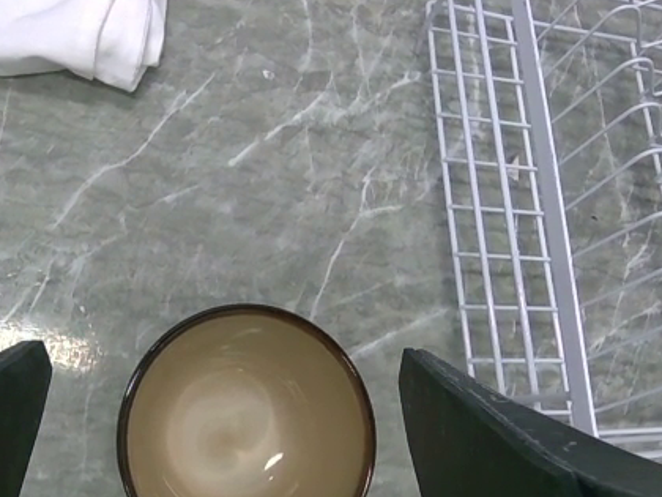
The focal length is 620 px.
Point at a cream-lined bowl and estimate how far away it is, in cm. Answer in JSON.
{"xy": [246, 428], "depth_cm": 31.5}
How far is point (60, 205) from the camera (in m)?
0.317
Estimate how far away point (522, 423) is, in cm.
9.6
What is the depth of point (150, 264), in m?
0.323
